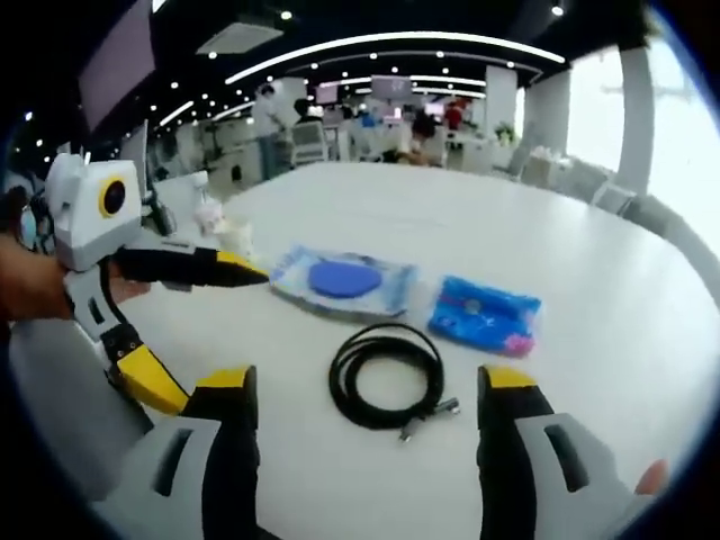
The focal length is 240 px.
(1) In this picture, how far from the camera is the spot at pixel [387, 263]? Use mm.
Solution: 367 mm
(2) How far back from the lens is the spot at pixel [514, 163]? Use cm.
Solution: 181.3 cm
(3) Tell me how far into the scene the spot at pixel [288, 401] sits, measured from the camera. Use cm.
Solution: 19.7 cm
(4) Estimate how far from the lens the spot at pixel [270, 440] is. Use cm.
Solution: 16.0 cm
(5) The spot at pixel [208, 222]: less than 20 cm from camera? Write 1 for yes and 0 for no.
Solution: 0
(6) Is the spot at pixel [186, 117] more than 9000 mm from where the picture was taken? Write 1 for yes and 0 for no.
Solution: 0
